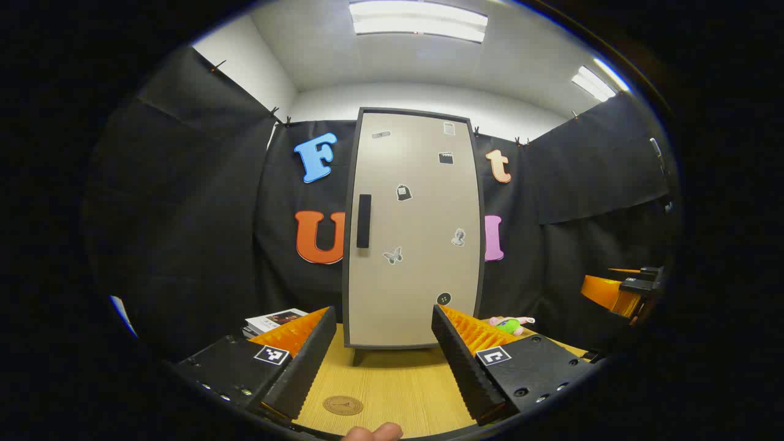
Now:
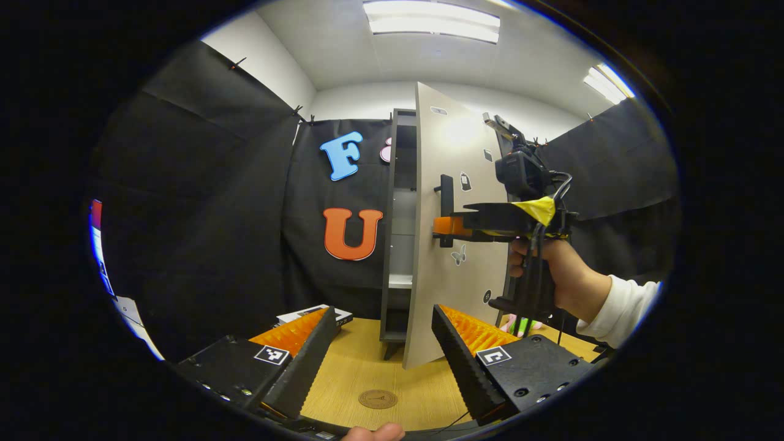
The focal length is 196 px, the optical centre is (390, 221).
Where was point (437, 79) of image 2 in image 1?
[417, 80]
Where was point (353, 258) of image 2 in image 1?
[324, 262]
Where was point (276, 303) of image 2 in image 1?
[250, 307]
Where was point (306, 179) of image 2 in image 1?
[279, 182]
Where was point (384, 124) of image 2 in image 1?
[356, 125]
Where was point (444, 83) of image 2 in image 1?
[425, 84]
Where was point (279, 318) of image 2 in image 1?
[248, 321]
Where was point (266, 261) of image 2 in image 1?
[240, 265]
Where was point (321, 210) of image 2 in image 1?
[293, 213]
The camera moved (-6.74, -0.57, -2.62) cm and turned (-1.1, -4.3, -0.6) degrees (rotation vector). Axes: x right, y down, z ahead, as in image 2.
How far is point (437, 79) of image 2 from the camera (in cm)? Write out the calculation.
Same point in image 1: (417, 80)
Lens distortion: too large to triangulate
Depth by eye ≈ 149.5 cm
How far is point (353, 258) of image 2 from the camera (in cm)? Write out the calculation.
Same point in image 1: (324, 262)
Lens distortion: too large to triangulate
Depth by eye ≈ 94.1 cm
